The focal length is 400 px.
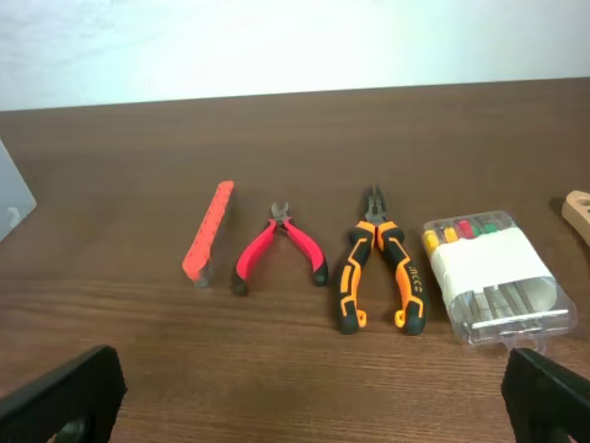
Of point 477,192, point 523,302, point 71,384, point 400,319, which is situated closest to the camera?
point 71,384

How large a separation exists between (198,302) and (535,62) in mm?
544

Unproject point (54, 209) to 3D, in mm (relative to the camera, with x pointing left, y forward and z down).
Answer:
(266, 448, -13)

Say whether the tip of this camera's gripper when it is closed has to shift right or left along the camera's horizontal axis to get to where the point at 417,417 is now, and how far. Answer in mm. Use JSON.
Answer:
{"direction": "right", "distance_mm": 67}

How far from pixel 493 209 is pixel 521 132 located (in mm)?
155

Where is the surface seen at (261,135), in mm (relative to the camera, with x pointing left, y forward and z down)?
(43, 519, -111)

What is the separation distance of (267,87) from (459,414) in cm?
52.1

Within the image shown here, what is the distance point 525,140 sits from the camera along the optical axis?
0.432m

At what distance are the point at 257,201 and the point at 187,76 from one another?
32.1cm

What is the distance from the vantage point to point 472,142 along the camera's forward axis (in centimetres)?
44.4

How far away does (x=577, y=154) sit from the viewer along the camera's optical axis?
401 mm

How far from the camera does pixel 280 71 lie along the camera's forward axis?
0.597 meters

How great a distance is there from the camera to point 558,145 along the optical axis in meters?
0.418

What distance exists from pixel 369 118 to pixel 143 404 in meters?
0.411

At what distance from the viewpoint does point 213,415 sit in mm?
245

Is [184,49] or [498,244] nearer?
[498,244]

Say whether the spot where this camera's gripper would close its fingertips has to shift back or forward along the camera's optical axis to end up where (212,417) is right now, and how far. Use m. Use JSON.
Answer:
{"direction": "forward", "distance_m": 0.149}

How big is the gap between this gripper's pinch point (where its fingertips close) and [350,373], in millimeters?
173

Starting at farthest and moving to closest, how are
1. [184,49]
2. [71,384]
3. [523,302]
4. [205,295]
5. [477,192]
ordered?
1. [184,49]
2. [477,192]
3. [205,295]
4. [523,302]
5. [71,384]

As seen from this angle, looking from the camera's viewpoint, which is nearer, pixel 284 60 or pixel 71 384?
pixel 71 384

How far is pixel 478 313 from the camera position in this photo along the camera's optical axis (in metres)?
0.244

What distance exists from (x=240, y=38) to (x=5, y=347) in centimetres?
46.9

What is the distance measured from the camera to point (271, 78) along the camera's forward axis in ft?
1.985

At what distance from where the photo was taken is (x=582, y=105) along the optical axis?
0.480m

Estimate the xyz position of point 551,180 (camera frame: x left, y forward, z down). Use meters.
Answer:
(-0.247, 0.373, -0.040)

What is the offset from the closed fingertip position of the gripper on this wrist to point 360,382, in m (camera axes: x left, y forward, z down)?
(-0.038, 0.153, 0.066)

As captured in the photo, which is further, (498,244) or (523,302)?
(498,244)
